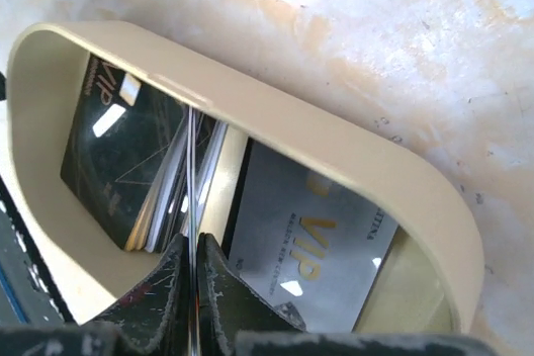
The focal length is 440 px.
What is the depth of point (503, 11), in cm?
10.8
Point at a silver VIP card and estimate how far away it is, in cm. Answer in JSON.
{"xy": [313, 232], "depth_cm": 15.0}
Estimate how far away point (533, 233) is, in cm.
11.8
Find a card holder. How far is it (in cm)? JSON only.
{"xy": [426, 290], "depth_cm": 14.0}
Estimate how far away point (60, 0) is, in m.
0.22
